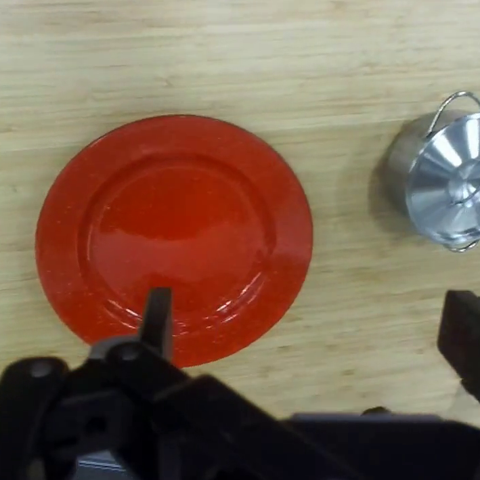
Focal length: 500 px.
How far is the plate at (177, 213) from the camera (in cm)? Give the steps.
Physical span ≈ 25.3 cm
Edges: (44, 204), (307, 270)
Span in pixels = √((307 - 44)² + (270 - 204)²) = 271 px
Distance = focal length × physical span / span in pixels = 500 × 25.3 / 271 = 46.7 cm
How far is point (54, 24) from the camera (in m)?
0.385
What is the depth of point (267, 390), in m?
0.580
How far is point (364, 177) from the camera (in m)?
0.486
